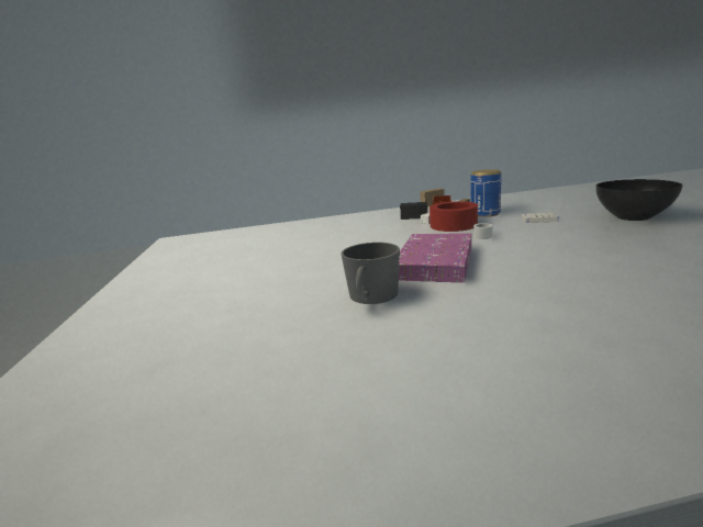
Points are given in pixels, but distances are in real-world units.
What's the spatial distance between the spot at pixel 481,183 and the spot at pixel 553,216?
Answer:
182 mm
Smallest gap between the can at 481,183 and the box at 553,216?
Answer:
65 mm
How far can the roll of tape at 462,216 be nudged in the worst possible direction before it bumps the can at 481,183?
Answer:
43 mm
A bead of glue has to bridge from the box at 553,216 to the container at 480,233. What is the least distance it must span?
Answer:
127 mm
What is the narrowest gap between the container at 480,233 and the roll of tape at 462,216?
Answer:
48 mm
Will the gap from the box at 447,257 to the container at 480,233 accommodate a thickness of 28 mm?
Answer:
yes
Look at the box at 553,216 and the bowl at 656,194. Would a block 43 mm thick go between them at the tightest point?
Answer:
yes
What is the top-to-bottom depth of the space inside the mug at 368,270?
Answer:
64 mm
